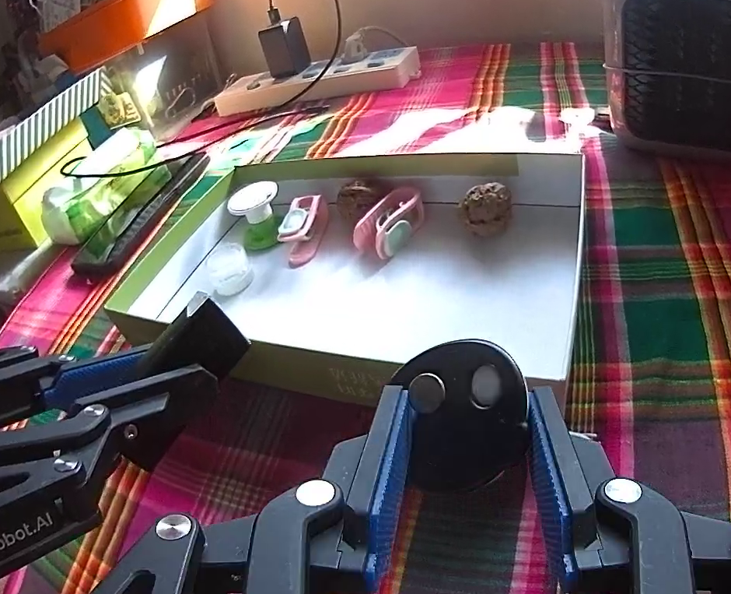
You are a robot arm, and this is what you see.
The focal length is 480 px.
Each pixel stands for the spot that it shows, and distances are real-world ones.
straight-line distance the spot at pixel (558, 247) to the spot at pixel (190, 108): 608 mm
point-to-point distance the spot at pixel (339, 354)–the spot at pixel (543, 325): 90 mm
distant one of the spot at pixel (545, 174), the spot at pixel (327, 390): the spot at pixel (545, 174)
